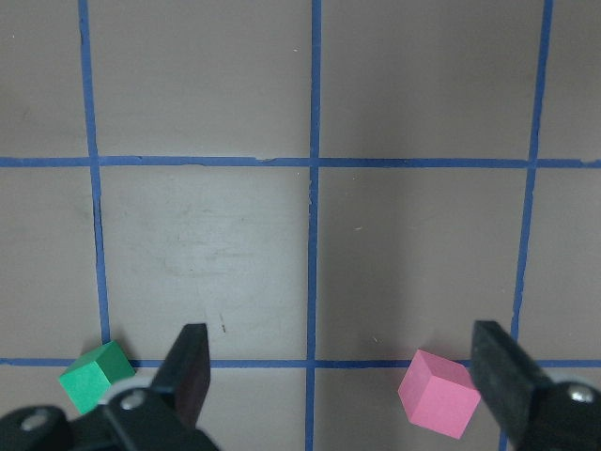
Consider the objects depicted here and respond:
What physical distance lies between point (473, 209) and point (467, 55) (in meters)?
0.163

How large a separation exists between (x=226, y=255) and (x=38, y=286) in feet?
0.714

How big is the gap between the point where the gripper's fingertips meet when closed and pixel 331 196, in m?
0.333

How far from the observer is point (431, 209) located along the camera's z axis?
0.489 m

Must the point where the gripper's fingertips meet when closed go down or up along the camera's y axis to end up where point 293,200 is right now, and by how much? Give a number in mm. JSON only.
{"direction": "up", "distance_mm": 64}

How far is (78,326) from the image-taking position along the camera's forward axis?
0.508 m

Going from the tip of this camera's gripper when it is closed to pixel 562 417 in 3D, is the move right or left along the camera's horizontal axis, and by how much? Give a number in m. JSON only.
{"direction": "right", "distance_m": 0.041}

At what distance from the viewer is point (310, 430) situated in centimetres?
53.5

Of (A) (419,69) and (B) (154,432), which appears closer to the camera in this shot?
(B) (154,432)

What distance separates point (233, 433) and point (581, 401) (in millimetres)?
513

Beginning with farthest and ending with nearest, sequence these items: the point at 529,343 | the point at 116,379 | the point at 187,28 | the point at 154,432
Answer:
1. the point at 529,343
2. the point at 116,379
3. the point at 187,28
4. the point at 154,432

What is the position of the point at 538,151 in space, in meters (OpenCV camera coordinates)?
(0.252, -0.079, 0.479)

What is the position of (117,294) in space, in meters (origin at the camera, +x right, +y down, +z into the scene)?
(-0.217, 0.081, 0.502)

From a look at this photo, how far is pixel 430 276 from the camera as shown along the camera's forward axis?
50.3 cm

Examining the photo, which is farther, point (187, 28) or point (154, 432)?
point (187, 28)

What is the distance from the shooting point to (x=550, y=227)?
494 mm

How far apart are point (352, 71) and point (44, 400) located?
522 mm

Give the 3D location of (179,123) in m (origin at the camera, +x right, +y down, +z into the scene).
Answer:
(-0.137, -0.107, 0.469)

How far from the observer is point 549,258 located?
501mm

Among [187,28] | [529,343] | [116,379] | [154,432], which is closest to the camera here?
[154,432]

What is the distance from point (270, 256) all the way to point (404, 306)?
16.5 cm

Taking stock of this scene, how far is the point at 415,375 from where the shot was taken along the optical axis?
1.621ft

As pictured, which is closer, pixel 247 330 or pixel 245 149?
pixel 245 149

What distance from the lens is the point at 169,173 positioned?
18.82 inches

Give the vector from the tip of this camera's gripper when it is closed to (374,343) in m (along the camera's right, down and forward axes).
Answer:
(0.066, 0.102, 0.357)

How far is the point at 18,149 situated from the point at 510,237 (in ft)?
1.801

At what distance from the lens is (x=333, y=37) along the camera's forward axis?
455 millimetres
